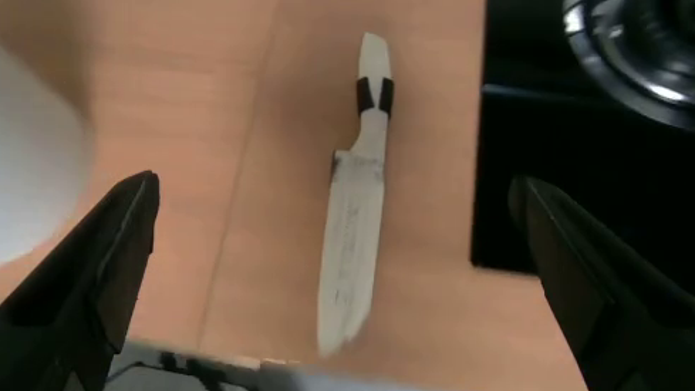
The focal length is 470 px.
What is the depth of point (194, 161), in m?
0.421
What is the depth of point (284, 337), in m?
0.363
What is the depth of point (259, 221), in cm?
39.8
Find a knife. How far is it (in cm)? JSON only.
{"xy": [351, 250], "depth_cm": 37.1}
